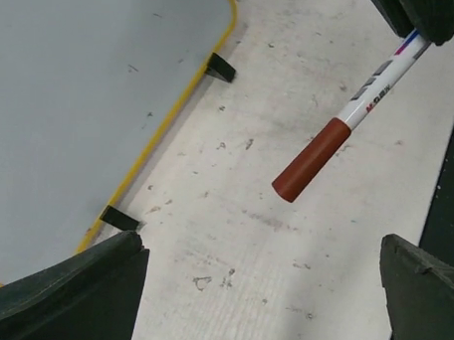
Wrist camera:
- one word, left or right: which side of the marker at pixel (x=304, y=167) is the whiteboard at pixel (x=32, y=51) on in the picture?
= left
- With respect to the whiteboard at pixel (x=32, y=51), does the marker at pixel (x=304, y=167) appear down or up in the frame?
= down
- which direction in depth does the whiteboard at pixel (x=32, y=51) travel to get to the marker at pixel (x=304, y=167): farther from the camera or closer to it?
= closer
